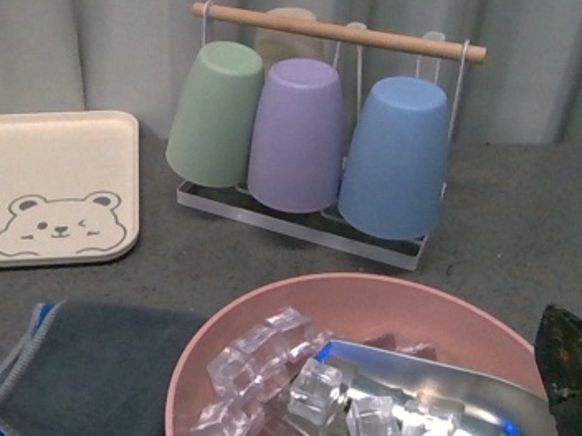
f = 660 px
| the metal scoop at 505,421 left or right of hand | right |
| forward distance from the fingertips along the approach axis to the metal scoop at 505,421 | 0.132 m |
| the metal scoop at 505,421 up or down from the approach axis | down |
